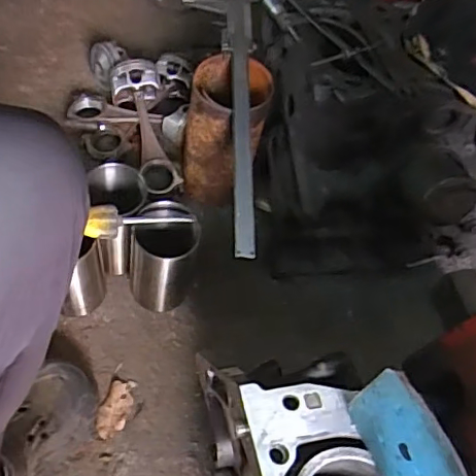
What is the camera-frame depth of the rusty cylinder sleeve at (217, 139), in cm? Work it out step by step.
Edges: (230, 55), (201, 205)
Actual span across the view ≈ 20.3 cm
Span in the image = √((230 - 201)² + (205 - 55)²) = 153 px
Focal length ≈ 590 px
Depth = focal length × actual span / span in the image = 590 × 20.3 / 153 = 78.3 cm
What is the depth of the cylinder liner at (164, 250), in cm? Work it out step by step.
Edges: (171, 201), (152, 312)
Actual span across the view ≈ 13.8 cm
Span in the image = √((171 - 152)² + (312 - 201)²) = 113 px
Depth = focal length × actual span / span in the image = 590 × 13.8 / 113 = 72.1 cm
